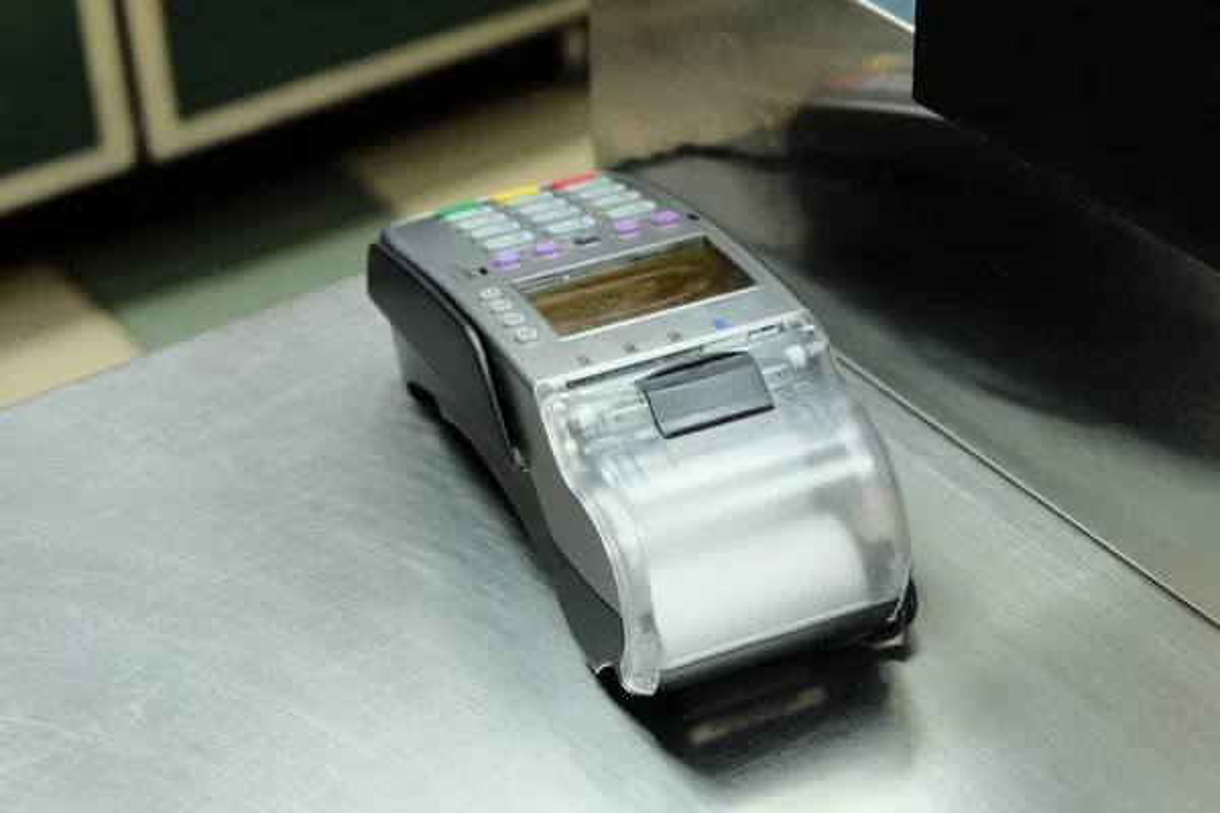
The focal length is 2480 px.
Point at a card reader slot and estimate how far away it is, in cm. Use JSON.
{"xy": [440, 342], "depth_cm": 70.2}
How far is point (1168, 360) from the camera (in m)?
0.665
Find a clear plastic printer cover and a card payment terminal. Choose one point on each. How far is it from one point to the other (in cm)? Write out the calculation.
Clear plastic printer cover: at (737, 511), depth ≈ 63.6 cm
Card payment terminal: at (653, 425), depth ≈ 65.4 cm
Difference in the image plane ≈ 3.0 cm
Depth difference = 65.4 - 63.6 = 1.8 cm
Straight-line distance = sqrt(difference in the image plane^2 + depth difference^2) = sqrt(3.0^2 + 1.8^2) = 3.5 cm
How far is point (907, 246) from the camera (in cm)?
73.2
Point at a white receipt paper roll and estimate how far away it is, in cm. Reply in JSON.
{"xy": [755, 588], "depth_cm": 63.2}
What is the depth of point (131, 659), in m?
0.662
